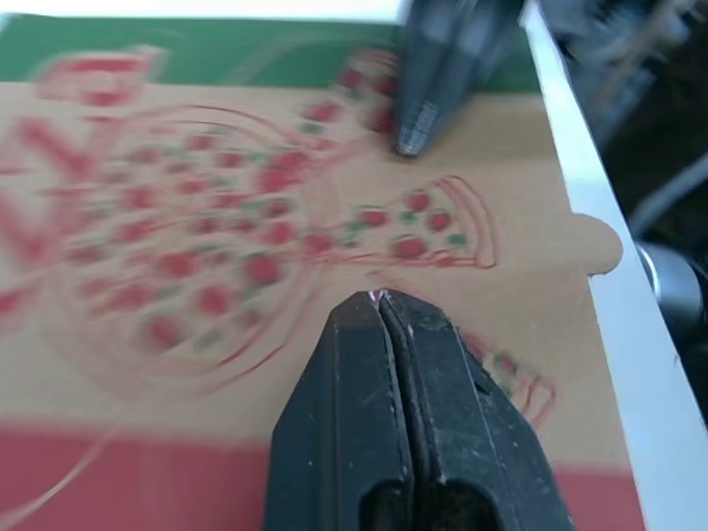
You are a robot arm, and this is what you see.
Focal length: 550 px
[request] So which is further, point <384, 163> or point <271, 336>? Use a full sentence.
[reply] In this photo, of point <384, 163> and point <271, 336>, the more distant one is point <384, 163>.
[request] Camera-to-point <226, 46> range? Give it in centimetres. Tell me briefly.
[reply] The camera sees point <226, 46> at a depth of 20.2 cm.
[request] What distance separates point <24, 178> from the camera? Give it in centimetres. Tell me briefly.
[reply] The z-distance from the camera to point <24, 178> is 16.1 cm.
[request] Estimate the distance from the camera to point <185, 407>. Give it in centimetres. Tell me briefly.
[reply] The photo places point <185, 407> at a depth of 11.8 cm.
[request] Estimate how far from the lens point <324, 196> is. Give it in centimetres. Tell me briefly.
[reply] Point <324, 196> lies at roughly 15.6 cm from the camera.
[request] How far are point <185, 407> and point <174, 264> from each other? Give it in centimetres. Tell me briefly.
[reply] As the crow flies, point <185, 407> to point <174, 264> is 4.0 cm.
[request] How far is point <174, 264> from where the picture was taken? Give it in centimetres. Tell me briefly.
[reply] The distance from the camera to point <174, 264> is 14.1 cm.
